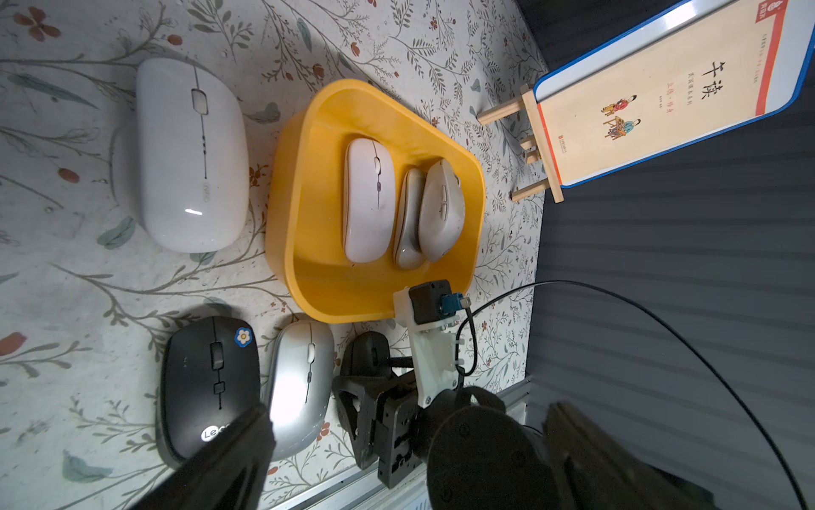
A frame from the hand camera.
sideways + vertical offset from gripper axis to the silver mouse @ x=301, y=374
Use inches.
Aligning the claw with the silver mouse @ x=301, y=374 in the gripper's own frame takes 3.4in to the left and 3.9in down.
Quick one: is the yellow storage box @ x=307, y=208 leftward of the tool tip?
Yes.
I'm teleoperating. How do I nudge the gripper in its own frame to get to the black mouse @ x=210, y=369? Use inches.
In the end effector's own frame, reaching the black mouse @ x=210, y=369 takes a move of 5.0in to the left, 2.3in down and 2.8in forward.
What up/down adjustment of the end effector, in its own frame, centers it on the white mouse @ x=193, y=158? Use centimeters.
The gripper's vertical error to the white mouse @ x=193, y=158, expressed in its own frame, is 6.0cm up.
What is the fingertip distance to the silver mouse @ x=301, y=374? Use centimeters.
16.8cm, roughly.
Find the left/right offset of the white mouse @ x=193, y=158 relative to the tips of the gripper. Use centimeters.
For the white mouse @ x=193, y=158: 12.4cm to the left.
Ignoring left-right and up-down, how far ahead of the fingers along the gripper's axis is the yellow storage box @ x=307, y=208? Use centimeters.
Estimated 17.8cm.
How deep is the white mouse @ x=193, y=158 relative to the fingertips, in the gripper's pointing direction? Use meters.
It's 0.111m.
